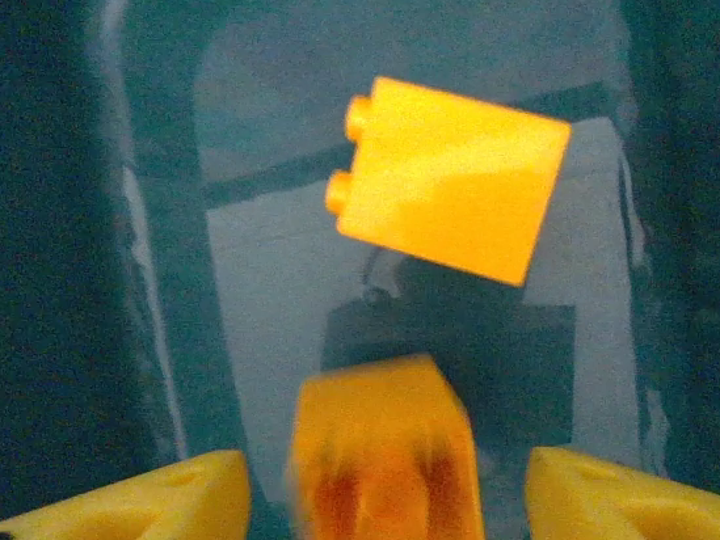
1. How much distance separates the camera from point (243,130)?
(a) 5 in
(b) 3 in
a
2. Find the distance between point (373,300) and the camera.
(a) 54 in
(b) 25 in
(c) 5 in
(d) 12 in
c
3. i need the depth for point (43,342)
(a) 5 in
(b) 10 in
a
4. From the camera, how far is point (131,110)?
(a) 6 in
(b) 8 in
a
5. Which is closer: point (319,102), point (430,248)?
(a) point (319,102)
(b) point (430,248)
b
6. How much distance separates the camera from point (681,184)?
(a) 2 in
(b) 4 in
b
7. what is distance between point (243,130) and point (681,184)
(a) 3 in
(b) 6 in
(c) 9 in
(d) 4 in
d
8. If you stretched a string from point (319,102) straight to point (430,248), how long would it be? A rough figure will do.
2 in
